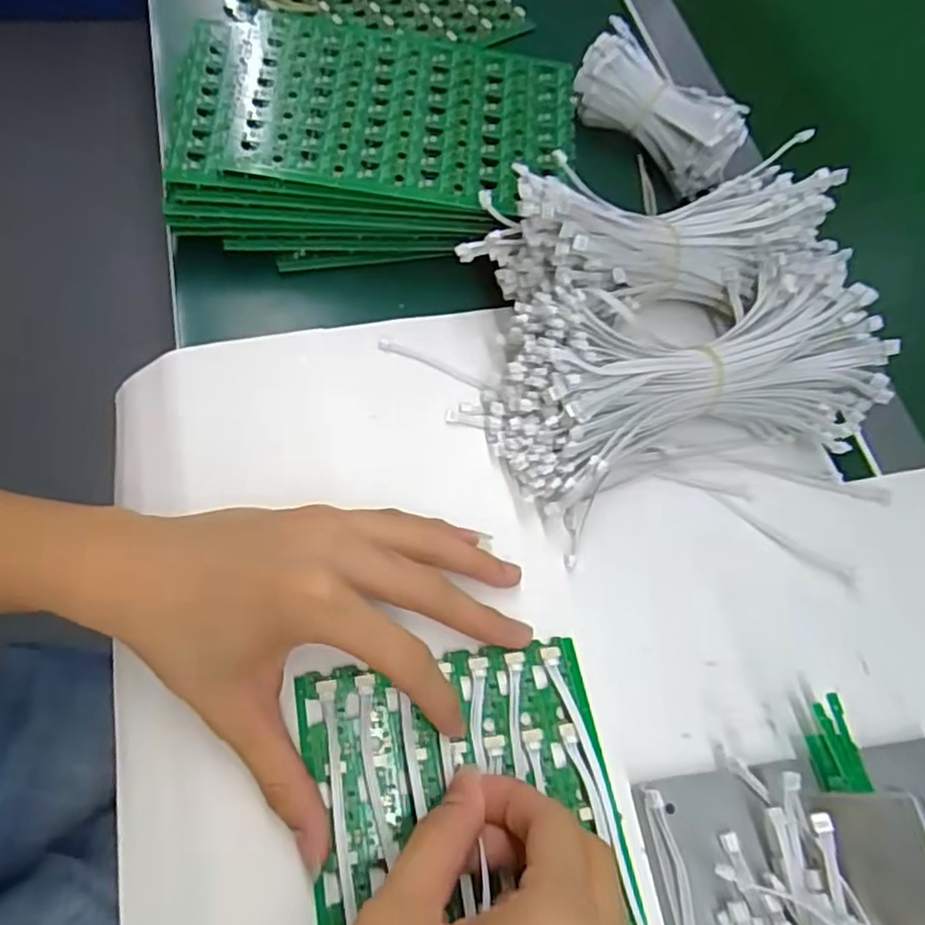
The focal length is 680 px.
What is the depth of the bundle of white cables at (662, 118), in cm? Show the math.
Endpoints: (582, 58), (729, 163)
Actual span ≈ 11.1 cm
Span in pixels = sqrt((729 - 582)^2 + (163 - 58)^2) = 181 px
Depth = focal length * actual span / span in pixels = 680 * 11.1 / 181 = 41.7 cm
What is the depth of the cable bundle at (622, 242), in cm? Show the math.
Endpoints: (455, 247), (828, 215)
Actual span ≈ 19.3 cm
Span in pixels = sqrt((828 - 455)^2 + (247 - 215)^2) = 374 px
Depth = focal length * actual span / span in pixels = 680 * 19.3 / 374 = 35.1 cm
